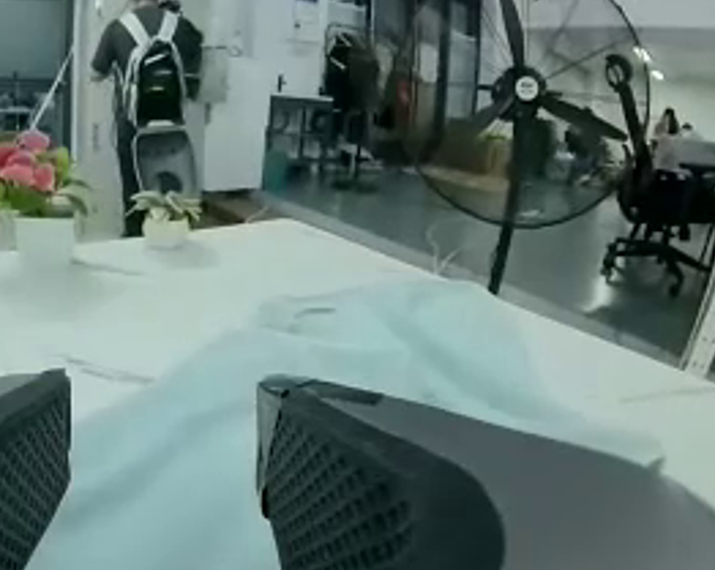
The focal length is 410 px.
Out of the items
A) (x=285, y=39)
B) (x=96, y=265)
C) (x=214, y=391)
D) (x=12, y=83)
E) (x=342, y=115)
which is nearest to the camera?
(x=214, y=391)

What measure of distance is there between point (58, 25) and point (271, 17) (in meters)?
1.87

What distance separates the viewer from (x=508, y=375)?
15.59 inches

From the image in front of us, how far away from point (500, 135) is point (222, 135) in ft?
6.88

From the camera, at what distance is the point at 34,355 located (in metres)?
0.25

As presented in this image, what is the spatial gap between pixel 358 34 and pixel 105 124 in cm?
315.6

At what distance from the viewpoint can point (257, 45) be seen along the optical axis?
10.201 feet

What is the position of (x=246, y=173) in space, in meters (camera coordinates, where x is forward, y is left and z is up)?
(3.013, 0.801, 0.838)

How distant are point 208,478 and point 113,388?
9.9cm

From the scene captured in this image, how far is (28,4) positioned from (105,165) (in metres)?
1.52

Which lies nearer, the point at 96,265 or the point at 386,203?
the point at 96,265

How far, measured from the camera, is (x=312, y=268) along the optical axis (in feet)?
1.79

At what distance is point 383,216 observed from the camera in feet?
9.44

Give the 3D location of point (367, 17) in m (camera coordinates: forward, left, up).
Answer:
(4.245, -0.326, 2.934)

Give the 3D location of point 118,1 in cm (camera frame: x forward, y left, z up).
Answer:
(187.6, 137.0, 178.9)

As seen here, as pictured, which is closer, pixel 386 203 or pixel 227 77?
pixel 227 77

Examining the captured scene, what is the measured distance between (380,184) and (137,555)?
3.99 meters

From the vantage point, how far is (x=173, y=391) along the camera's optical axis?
27.1 cm

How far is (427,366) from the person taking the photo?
388 millimetres

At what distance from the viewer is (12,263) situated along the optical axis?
356 millimetres

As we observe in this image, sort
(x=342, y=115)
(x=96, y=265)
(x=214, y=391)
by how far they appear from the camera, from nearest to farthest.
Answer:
(x=214, y=391) < (x=96, y=265) < (x=342, y=115)

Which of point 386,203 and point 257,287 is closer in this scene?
point 257,287

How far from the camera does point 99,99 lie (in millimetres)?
2057
